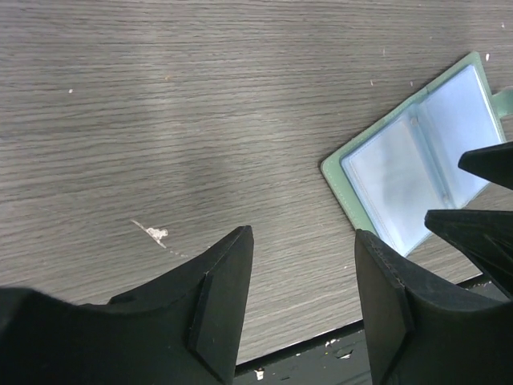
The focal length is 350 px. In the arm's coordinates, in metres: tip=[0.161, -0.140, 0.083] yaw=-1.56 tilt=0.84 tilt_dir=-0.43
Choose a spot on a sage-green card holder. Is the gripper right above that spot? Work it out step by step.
Sage-green card holder: at (394, 176)
Where the gripper would land: (252, 208)
Offset right in the picture ≈ 0.103 m
Offset up in the picture ≈ 0.017 m
Picture right, in the arm's axes = (cos(yaw), sin(yaw)) = (cos(-1.56), sin(-1.56)) = (0.011, -1.000)
Picture up, in the arm's axes = (-sin(yaw), cos(yaw)) = (1.000, 0.011)
Move = offset right · picture right + offset up · picture up = 0.103 · (0.011, -1.000) + 0.017 · (1.000, 0.011) = (0.018, -0.103) m
New position = tip + move = (0.161, -0.140) + (0.018, -0.103) = (0.179, -0.243) m
Length of the move = √(0.018² + (-0.103)²) = 0.105 m
Lined up (within 0.02 m)? 0.105 ≥ 0.02, so no
